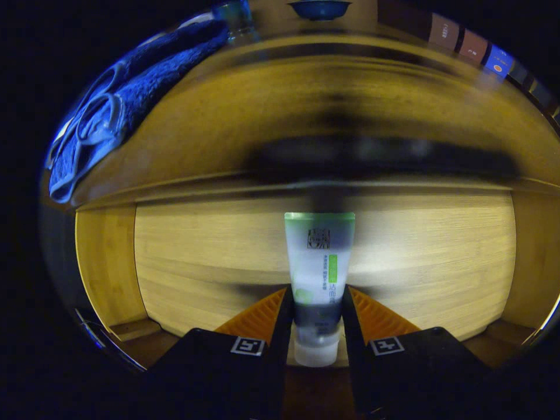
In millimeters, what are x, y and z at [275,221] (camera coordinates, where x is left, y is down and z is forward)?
(4, 10, 135)

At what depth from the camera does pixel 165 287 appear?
180 millimetres

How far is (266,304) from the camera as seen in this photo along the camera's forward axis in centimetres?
10.8

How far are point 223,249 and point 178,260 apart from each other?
0.06 metres

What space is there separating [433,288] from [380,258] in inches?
2.61

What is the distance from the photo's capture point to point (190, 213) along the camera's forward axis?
0.15 m

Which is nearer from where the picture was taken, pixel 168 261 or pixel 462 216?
pixel 462 216

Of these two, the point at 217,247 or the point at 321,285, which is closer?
the point at 321,285

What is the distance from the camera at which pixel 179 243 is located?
163mm

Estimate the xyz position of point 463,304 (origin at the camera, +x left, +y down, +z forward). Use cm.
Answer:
(-17.5, 10.9, 9.8)

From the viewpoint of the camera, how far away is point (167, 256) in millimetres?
172

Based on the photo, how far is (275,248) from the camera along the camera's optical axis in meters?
0.14

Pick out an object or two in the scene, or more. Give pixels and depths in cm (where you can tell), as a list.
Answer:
- clear glass (235, 17)
- wooden bench (268, 111)
- blue bowl (319, 9)
- white tube (319, 274): 10.7 cm
- blue towel (116, 111)
- drawer (426, 262): 11.0 cm

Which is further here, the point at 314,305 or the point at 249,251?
the point at 249,251

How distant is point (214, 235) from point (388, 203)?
0.13m

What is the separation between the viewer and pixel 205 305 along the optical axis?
0.17m

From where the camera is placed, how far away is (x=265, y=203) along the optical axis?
134 mm

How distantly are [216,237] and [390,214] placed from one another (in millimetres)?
134
